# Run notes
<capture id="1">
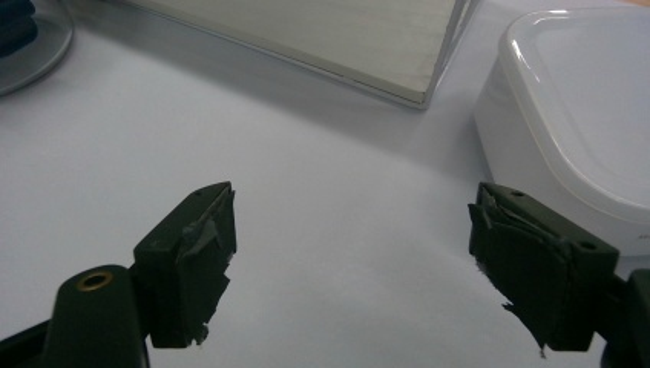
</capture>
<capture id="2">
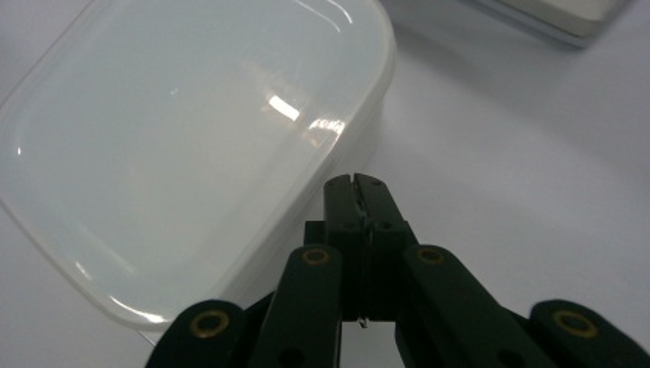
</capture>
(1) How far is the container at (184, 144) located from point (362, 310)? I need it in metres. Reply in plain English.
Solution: Close to 0.134 metres.
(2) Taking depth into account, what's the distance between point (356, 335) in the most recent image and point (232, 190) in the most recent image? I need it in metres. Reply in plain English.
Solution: I'd say 0.088 metres.
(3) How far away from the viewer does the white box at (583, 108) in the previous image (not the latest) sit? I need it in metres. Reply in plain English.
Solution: Depth: 0.155 metres.
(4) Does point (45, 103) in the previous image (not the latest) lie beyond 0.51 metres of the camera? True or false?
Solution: False.
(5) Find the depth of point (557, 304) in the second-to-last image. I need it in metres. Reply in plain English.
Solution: Depth: 0.067 metres.
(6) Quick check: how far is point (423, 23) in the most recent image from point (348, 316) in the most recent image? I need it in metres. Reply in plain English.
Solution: That's roughly 0.154 metres.
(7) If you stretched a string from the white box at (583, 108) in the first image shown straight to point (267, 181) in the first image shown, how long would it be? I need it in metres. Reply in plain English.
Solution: Just about 0.169 metres.
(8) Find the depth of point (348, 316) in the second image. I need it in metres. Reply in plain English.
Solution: Point (348, 316) in the second image sits about 0.083 metres away.
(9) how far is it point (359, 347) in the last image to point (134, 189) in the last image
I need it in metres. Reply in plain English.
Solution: Roughly 0.133 metres.
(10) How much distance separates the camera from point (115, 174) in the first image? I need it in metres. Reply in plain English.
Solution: Approximately 0.212 metres.
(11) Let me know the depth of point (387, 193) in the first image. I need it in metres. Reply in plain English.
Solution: Approximately 0.201 metres.
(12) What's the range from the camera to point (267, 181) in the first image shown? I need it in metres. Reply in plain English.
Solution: 0.207 metres or so.
